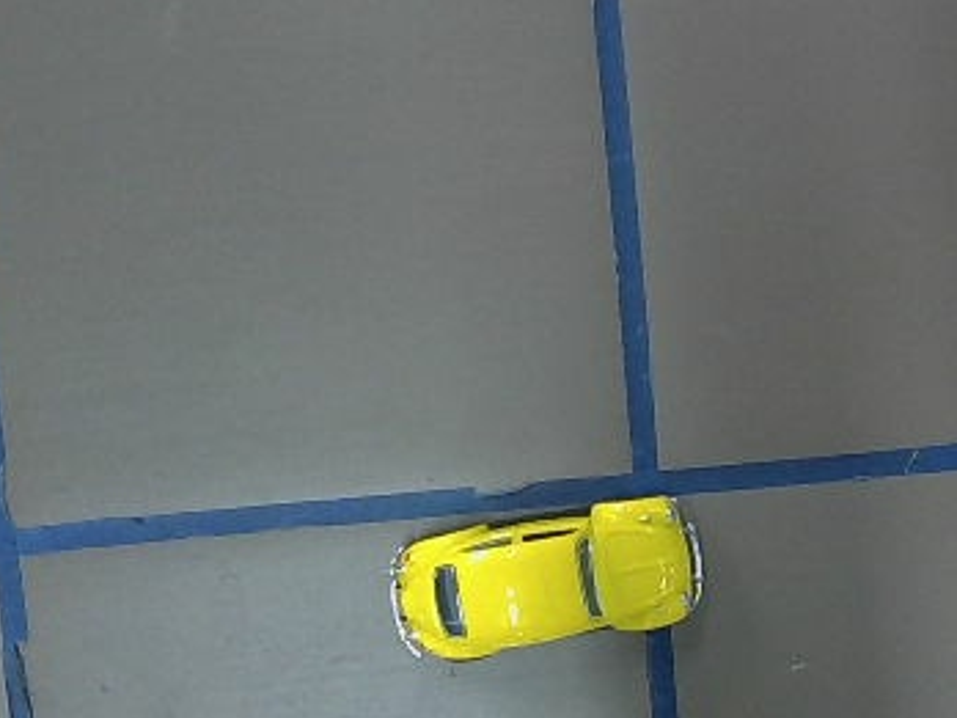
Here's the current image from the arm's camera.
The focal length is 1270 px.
object width the yellow beetle car at <482, 592>:
4.2 centimeters
the yellow beetle car at <482, 592> depth:
43.8 centimeters
